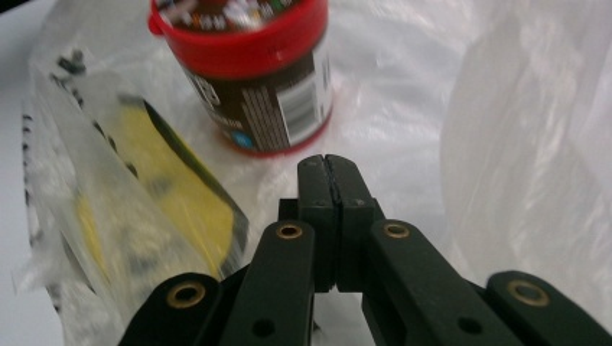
Need the camera-distance difference: pixel (156, 90) minus pixel (55, 289). 5.4cm
Find out if pixel (207, 265) is farther than 7cm from the camera
(Y/N) Y
How far into the scene is the tub, counting from the camera? 10.9cm
